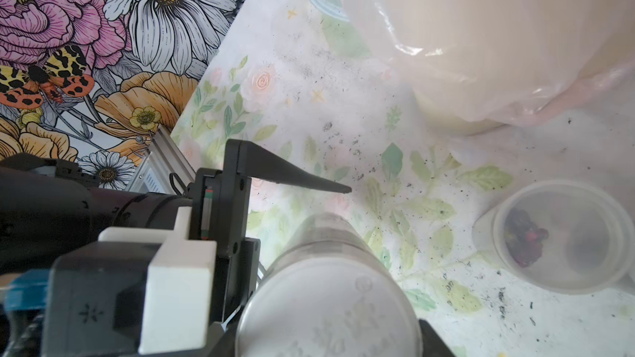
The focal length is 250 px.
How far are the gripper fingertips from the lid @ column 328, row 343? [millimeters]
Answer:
That's about 13 mm.
